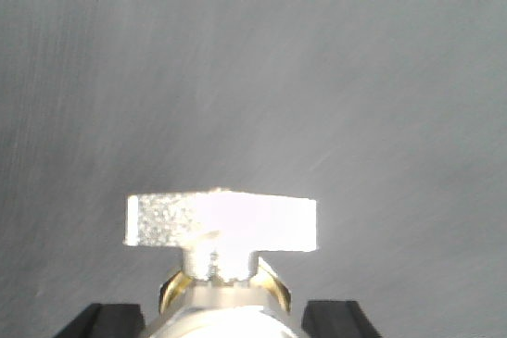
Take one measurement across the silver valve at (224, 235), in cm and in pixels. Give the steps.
Actual span ~ 4.8 cm
Edge pixels: (125, 230), (316, 240)
Span in pixels = sqrt((316 - 125)**2 + (240 - 230)**2) = 191 px
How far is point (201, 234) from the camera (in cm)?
10.4
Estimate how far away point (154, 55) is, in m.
0.254
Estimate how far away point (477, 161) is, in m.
0.249
